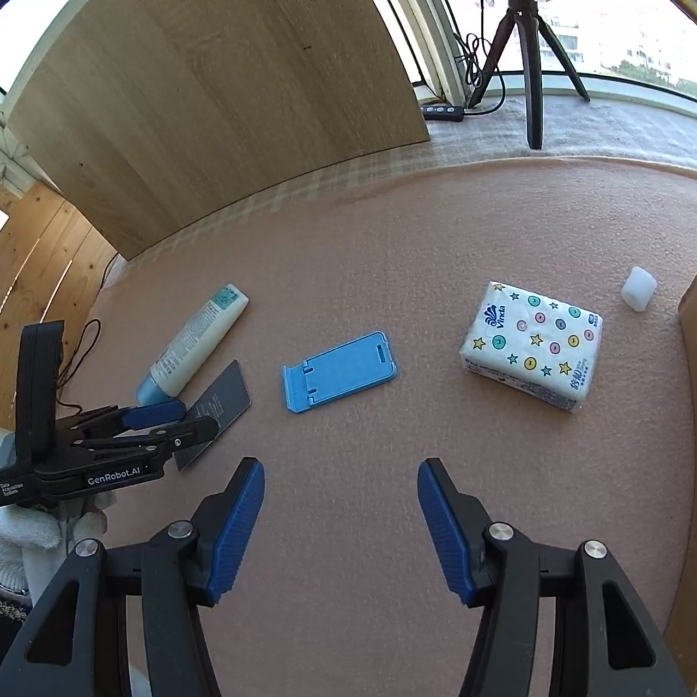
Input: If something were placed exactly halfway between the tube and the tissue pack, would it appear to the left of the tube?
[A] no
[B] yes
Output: A
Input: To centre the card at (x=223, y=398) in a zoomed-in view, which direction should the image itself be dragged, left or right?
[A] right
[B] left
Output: A
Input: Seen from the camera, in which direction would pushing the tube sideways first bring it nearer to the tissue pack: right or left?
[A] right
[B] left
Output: A
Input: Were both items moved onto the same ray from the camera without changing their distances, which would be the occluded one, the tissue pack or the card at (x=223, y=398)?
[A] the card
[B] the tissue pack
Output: A
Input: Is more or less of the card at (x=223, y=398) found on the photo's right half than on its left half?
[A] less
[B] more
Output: A
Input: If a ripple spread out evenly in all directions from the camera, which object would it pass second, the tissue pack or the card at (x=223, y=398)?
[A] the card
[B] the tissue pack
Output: A
